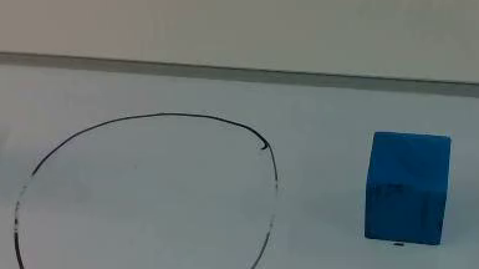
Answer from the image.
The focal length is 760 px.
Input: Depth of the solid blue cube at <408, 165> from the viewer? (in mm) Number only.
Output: 460
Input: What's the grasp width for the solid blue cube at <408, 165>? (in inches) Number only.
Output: 1.8
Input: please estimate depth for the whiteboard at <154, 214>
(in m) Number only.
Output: 0.514
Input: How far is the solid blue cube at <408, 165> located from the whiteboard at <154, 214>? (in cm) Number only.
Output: 17.7
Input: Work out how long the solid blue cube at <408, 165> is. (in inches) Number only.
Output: 2.6
